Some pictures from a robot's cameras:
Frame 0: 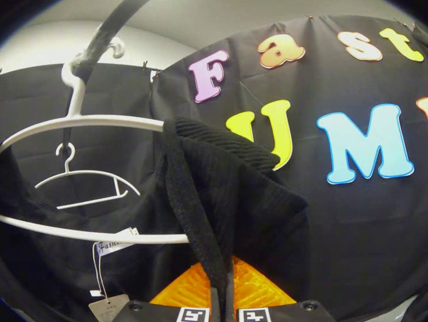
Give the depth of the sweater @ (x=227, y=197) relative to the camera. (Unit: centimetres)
11.6 cm

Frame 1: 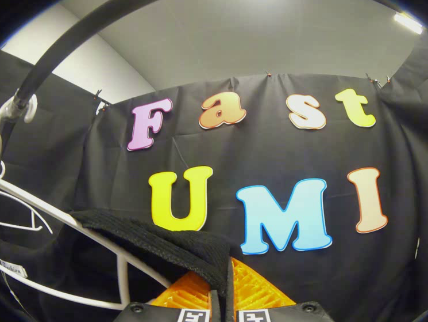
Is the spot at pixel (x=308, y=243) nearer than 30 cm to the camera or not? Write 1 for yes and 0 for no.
0

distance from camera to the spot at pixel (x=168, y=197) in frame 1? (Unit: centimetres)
71.3 cm

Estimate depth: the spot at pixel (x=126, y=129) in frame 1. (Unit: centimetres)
96.4 cm

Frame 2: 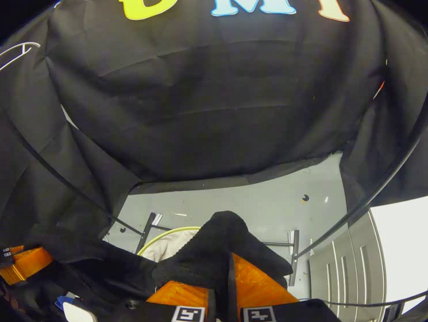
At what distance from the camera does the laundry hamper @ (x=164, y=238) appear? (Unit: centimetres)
55.9 cm

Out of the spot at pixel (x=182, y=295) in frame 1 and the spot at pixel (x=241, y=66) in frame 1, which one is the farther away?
the spot at pixel (x=241, y=66) in frame 1

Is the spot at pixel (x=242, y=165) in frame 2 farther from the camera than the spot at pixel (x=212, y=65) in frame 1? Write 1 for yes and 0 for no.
0

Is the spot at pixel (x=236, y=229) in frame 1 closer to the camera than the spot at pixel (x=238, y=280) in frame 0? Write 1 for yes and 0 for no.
0

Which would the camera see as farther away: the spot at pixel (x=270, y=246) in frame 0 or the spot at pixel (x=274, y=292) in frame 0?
the spot at pixel (x=270, y=246) in frame 0

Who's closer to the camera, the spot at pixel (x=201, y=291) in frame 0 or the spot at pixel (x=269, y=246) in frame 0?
the spot at pixel (x=201, y=291) in frame 0

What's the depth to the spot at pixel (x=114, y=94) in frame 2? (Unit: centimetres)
71.5 cm

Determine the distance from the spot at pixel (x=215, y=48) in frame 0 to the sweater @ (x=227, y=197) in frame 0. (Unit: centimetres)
110.6 cm

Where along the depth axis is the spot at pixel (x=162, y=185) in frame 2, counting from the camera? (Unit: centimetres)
124.3 cm

